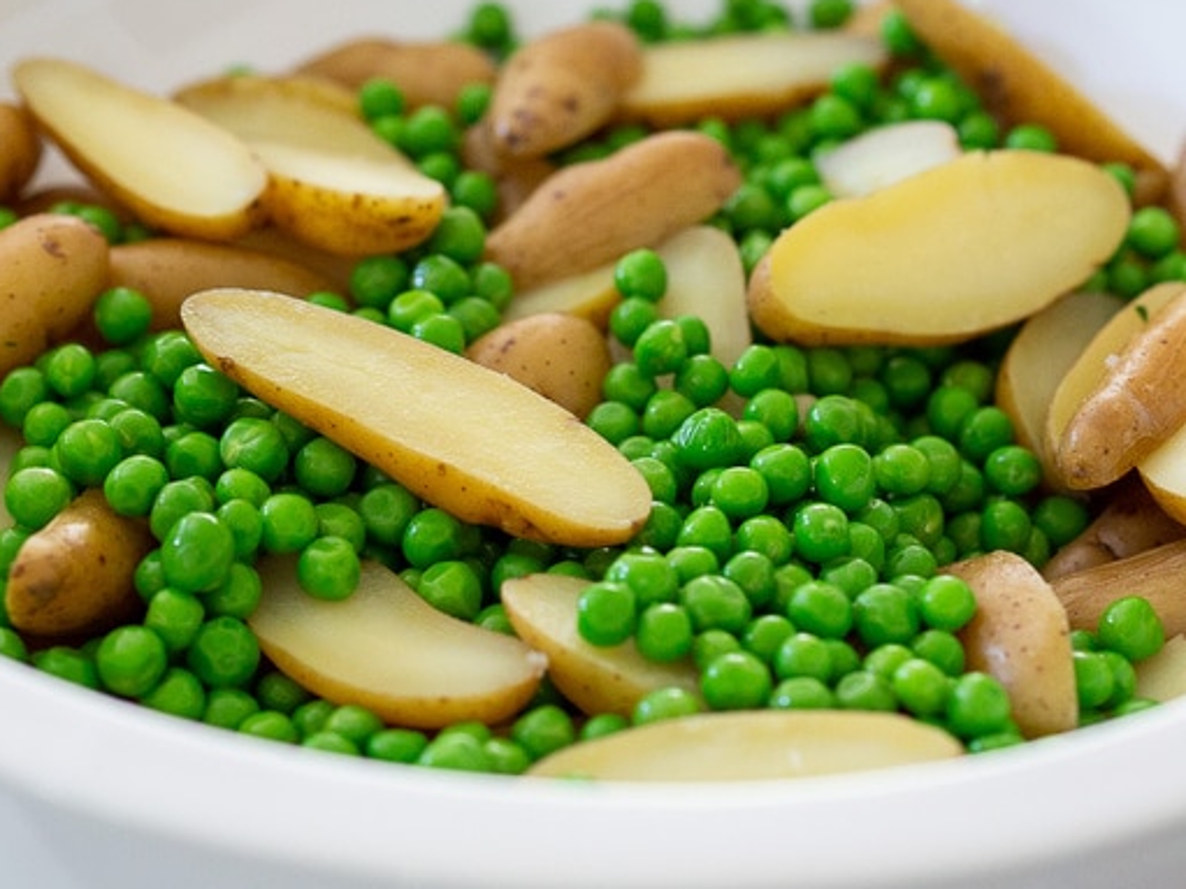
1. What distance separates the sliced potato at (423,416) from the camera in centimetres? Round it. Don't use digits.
thirty-five centimetres
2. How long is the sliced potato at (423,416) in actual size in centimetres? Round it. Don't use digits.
six centimetres
